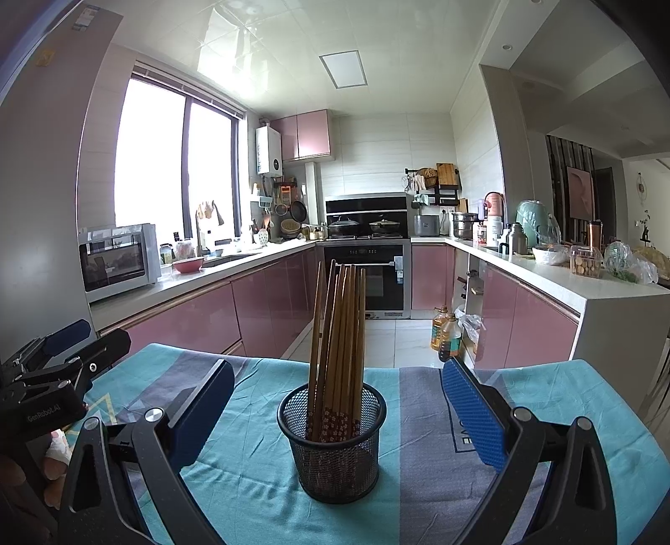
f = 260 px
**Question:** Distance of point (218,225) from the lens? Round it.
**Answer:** 1.4 meters

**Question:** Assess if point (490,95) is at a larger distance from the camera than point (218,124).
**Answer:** No

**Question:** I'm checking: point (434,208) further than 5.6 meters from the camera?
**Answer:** No

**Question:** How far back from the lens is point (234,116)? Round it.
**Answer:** 1.8 meters

